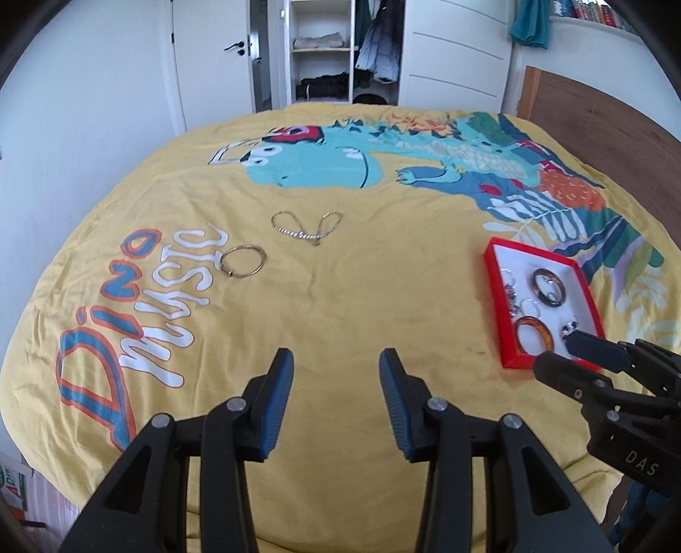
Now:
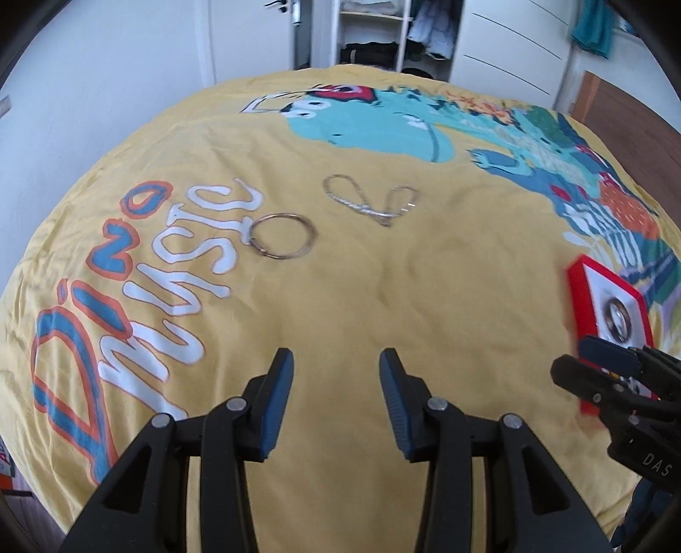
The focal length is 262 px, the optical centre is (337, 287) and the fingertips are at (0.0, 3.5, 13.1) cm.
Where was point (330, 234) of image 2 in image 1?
[276, 256]
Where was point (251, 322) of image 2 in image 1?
[223, 317]
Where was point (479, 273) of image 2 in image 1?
[390, 269]
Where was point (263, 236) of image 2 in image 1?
[229, 263]
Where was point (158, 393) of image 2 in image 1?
[163, 369]
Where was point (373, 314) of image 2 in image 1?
[304, 305]
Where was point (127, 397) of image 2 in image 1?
[142, 373]
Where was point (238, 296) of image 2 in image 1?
[214, 302]
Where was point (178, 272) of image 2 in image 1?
[172, 291]
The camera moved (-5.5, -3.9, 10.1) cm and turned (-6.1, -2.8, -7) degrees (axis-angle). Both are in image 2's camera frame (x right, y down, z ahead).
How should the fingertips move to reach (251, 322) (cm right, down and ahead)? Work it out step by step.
In image 1: (223, 317)
Lens distortion: small
Corrected for the turn = (223, 317) rotated by (6.1, 2.8, 7) degrees = (237, 276)
Shift in y = 276 − 322 = -46 px
Pixels from centre = 276 − 287 = -11 px
Depth = (focal length × move down − pixels from centre × move ahead) / shift = (262 × (-3.9) − (-11) × 10.1) / (-46) = (-1021.8 − (-111.1)) / (-46) = -910.7 / (-46) = 19.8 cm
Right of the camera ≈ -6.7 cm
Down from the camera ≈ 2.8 cm
From the fingertips = (right, down, depth) − fingertips = (-6.7, 2.8, 19.8) − (0.0, 3.5, 13.1) = (-6.7, -0.7, 6.7) cm
Between the fingers? no
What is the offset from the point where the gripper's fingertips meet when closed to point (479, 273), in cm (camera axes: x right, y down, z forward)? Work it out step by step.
In image 1: (390, 269)
Lens distortion: too large to triangulate
Depth by eye ≈ 24.7 cm
Right of the camera ≈ 15.0 cm
Down from the camera ≈ -1.4 cm
From the fingertips = (right, down, depth) − fingertips = (15.0, -1.4, 24.7) − (0.0, 3.5, 13.1) = (15.0, -4.9, 11.6) cm
Between the fingers? no
